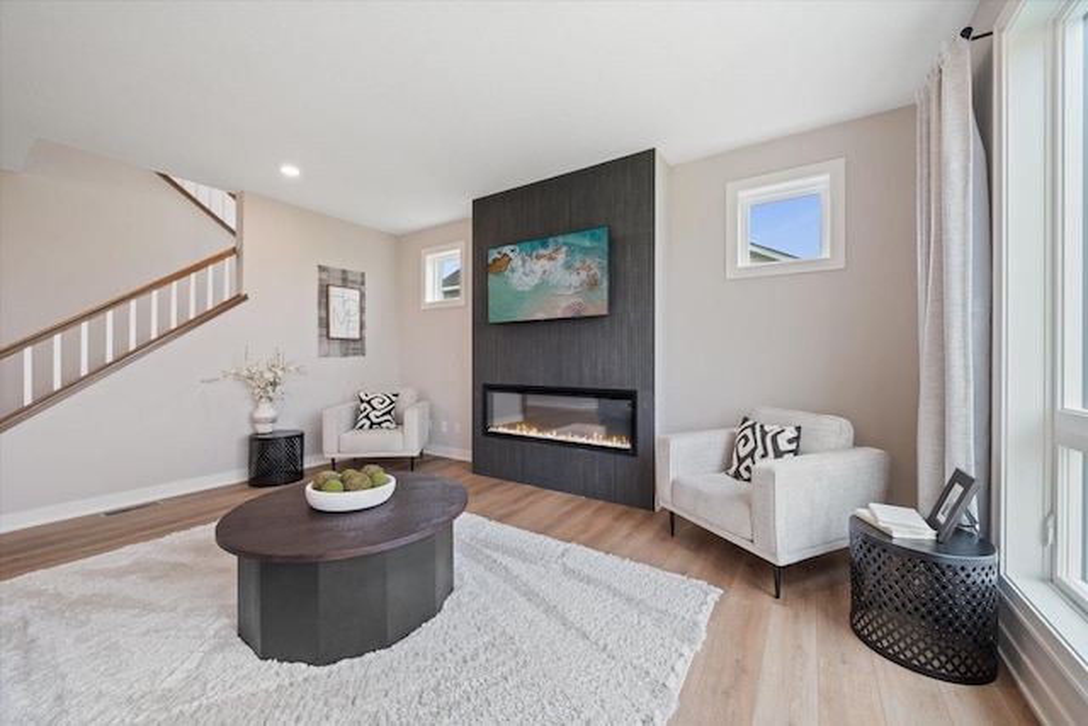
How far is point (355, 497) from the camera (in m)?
1.700
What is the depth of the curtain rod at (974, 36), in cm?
171.0
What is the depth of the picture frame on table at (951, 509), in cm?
158.2
